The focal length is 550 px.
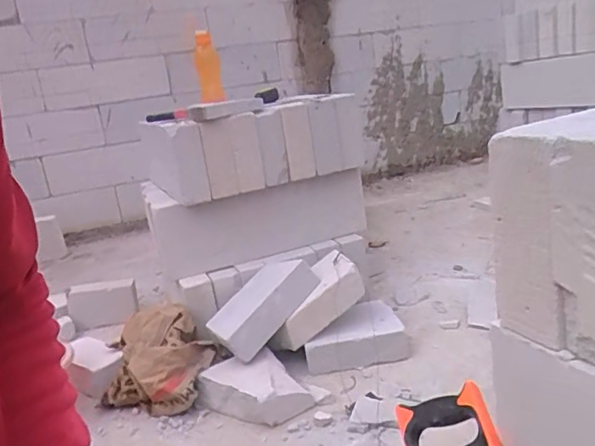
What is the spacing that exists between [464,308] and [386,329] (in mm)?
327

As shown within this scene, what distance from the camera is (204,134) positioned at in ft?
4.385

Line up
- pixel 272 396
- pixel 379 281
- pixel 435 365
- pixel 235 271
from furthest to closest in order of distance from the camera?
pixel 379 281 > pixel 235 271 > pixel 435 365 > pixel 272 396

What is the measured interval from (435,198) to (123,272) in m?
1.552

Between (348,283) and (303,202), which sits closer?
(348,283)

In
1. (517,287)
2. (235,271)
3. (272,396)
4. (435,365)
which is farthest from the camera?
(235,271)

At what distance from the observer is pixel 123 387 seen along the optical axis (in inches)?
47.66

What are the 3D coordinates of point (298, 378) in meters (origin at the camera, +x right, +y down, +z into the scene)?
(0.002, 0.358, 1.262)

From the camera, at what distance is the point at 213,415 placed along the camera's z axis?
3.807 feet

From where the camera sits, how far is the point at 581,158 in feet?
1.444

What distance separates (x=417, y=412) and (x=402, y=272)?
1182mm

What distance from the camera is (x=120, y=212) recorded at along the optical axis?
2.720 meters

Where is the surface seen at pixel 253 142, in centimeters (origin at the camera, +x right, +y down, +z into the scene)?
(-11.3, -20.8, 140.6)

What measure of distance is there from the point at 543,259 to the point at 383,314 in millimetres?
894

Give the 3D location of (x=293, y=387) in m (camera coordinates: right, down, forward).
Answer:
(-0.009, 0.345, 1.154)

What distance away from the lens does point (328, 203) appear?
158.8 centimetres

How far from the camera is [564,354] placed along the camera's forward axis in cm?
50.6

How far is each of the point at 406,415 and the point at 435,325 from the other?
77.7 cm

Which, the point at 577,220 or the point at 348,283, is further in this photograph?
the point at 348,283

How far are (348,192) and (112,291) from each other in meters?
0.785

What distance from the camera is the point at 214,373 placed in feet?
3.888

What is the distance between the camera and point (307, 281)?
126.6 cm

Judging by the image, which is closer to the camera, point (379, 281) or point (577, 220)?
point (577, 220)
